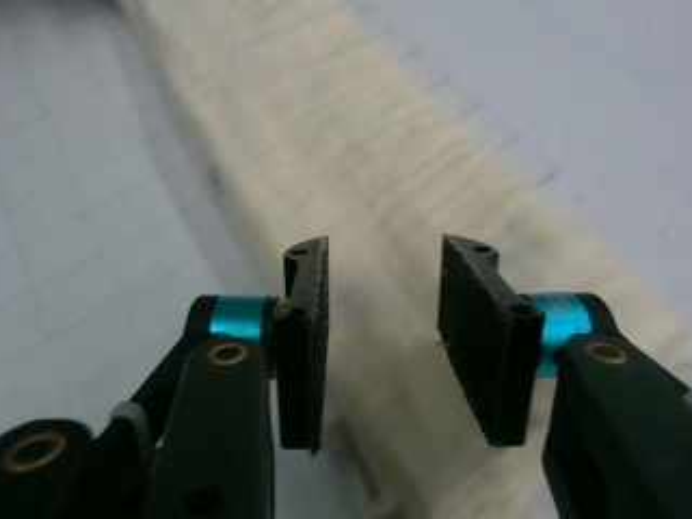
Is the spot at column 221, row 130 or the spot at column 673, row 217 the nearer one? The spot at column 673, row 217, I think.
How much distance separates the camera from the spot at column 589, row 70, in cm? The camera is 18.6 centimeters from the spot at column 589, row 70.
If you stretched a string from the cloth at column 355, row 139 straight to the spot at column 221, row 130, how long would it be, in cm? About 5.1 centimeters.
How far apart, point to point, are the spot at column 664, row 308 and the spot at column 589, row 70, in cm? Roughly 10.2 centimeters in a straight line.
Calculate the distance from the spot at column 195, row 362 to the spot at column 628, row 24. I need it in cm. It's about 22.4 centimeters.
